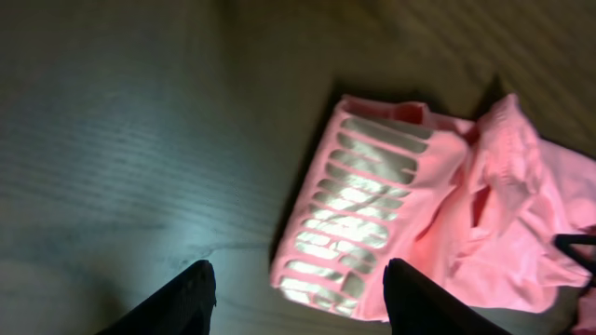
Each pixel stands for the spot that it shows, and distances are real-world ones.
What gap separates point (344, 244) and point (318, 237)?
0.021 metres

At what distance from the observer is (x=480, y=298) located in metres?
0.356

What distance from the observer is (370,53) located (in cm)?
21.6

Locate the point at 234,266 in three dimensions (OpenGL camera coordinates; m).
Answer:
(-0.055, -0.082, -0.250)

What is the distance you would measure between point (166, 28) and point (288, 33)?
0.242ft

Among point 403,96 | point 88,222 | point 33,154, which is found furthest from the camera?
point 403,96

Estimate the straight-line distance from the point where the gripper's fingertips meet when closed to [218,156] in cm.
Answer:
13.7

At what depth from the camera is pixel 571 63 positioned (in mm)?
273

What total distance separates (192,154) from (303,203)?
3.44 inches

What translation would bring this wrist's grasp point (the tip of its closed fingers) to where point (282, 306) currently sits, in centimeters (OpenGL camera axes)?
(-1.6, -9.6, -18.7)

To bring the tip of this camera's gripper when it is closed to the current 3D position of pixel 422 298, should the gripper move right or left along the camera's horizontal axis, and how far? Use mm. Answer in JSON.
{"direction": "right", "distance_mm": 29}

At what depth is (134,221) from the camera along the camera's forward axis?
213mm

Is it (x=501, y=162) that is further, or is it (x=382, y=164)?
(x=501, y=162)

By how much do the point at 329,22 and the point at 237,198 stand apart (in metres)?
0.140

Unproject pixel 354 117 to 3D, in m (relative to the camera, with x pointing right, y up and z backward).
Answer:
(0.037, 0.035, -0.210)

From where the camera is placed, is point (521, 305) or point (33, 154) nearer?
point (33, 154)

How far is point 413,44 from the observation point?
0.223 metres

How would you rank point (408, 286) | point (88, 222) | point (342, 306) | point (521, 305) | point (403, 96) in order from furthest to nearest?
point (521, 305), point (342, 306), point (403, 96), point (88, 222), point (408, 286)

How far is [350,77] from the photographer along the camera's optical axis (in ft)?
0.718

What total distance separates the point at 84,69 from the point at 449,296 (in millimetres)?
208

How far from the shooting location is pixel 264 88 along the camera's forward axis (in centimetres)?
20.5

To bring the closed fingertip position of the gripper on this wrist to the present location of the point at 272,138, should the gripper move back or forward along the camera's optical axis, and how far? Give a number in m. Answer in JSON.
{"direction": "forward", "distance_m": 0.124}

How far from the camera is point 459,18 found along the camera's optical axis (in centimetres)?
22.5

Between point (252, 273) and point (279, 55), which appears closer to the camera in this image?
point (279, 55)

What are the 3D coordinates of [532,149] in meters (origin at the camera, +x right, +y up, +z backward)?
(0.209, 0.017, -0.270)

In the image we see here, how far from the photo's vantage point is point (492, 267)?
339 mm
